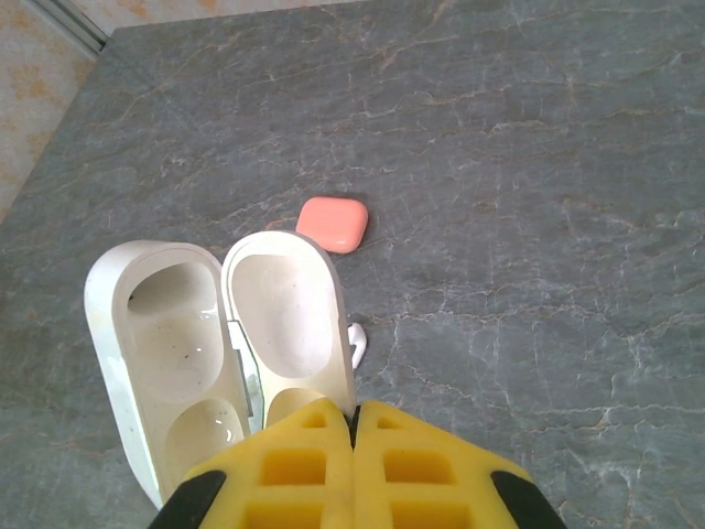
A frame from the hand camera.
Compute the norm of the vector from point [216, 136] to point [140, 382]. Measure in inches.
17
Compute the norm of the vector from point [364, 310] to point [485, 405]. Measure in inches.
4
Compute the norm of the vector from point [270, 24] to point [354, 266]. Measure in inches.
14
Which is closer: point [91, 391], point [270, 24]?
point [91, 391]
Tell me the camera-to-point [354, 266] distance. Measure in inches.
14
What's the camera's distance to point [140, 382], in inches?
3
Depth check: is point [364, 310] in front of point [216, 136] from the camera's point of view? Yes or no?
yes
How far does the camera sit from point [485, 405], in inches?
11
